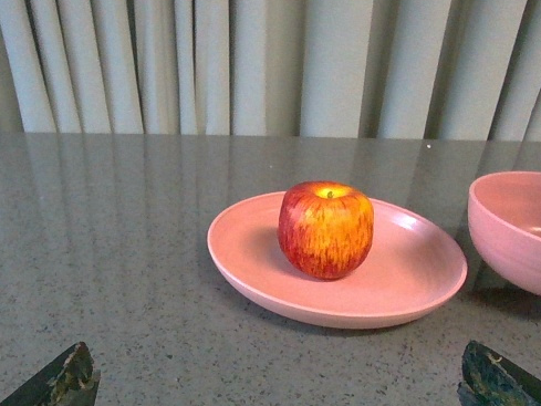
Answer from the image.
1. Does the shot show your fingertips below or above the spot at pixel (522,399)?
Above.
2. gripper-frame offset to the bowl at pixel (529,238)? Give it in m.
0.175 m right, then 0.056 m down, then 0.160 m forward.
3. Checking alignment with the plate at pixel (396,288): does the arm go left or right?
Right.
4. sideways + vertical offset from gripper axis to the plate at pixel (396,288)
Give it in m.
0.116 m right, then 0.116 m down.
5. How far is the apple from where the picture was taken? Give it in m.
0.299 m.
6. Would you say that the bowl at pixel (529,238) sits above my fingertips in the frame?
Yes.
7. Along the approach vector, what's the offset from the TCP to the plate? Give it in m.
0.195 m.
